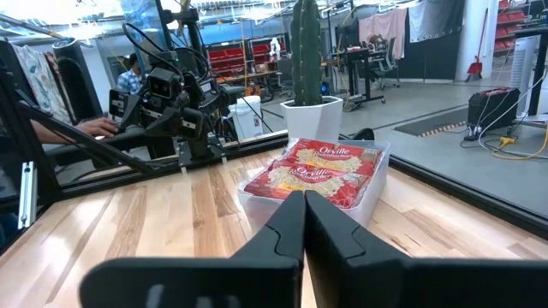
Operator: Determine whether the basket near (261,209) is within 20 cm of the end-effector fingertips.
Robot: No.
